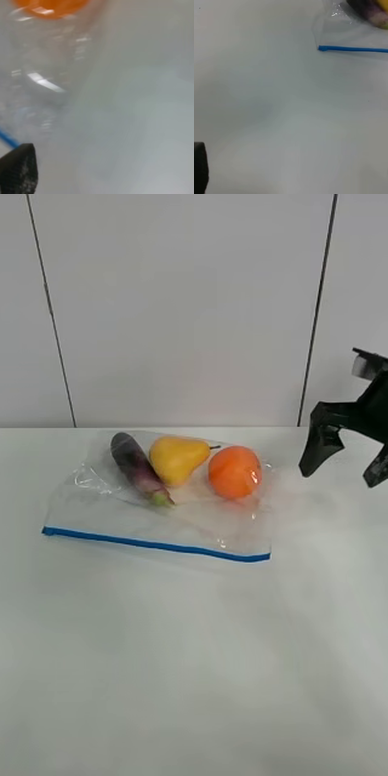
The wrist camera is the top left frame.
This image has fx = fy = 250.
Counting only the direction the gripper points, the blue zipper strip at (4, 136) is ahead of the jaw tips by 16 centimetres.
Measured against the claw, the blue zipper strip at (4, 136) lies left.
